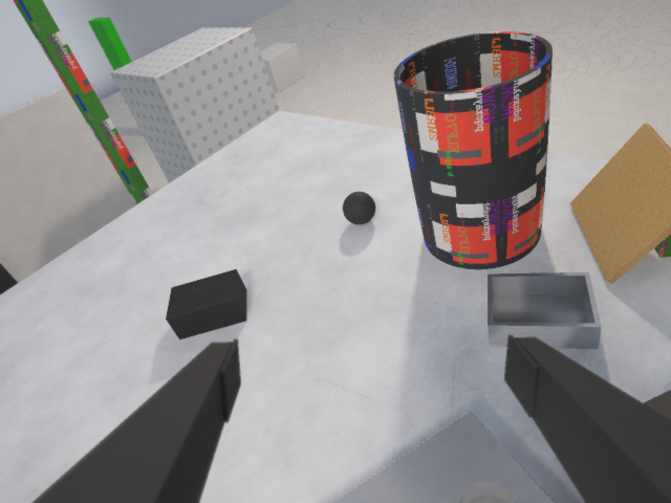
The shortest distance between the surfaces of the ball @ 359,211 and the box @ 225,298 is 142 millimetres.
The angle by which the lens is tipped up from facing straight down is 52 degrees.
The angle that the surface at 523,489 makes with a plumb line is 90 degrees.
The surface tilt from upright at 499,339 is 0 degrees.
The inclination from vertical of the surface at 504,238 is 2 degrees.
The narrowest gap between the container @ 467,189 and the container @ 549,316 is 33 millimetres.
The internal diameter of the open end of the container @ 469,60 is 120 millimetres.
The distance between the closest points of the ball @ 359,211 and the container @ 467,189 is 59 millimetres.
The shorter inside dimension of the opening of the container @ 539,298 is 53 millimetres.
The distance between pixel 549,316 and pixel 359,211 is 236 millimetres.
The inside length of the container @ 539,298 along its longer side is 75 millimetres.
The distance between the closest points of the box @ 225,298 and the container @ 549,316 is 240 millimetres.
